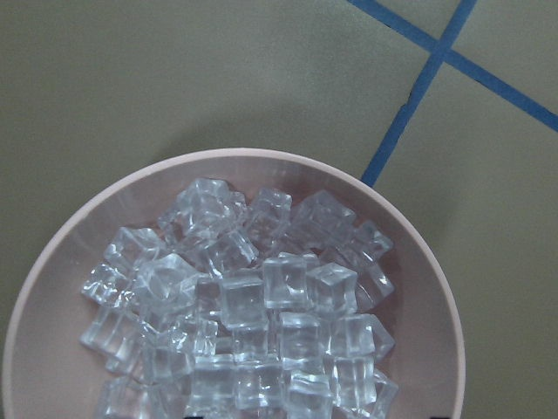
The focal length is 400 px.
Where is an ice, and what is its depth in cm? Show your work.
Pixel: (332, 283)
Endpoints: (331, 263), (332, 319)
Span in the image = sqrt((332 - 331)**2 + (319 - 263)**2) = 56 px
Real span ~ 2.9 cm
Depth = focal length * real span / span in the image = 400 * 2.9 / 56 = 20.7 cm
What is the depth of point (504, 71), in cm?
28.3
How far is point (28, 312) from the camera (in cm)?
17.1
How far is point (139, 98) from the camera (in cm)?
26.3
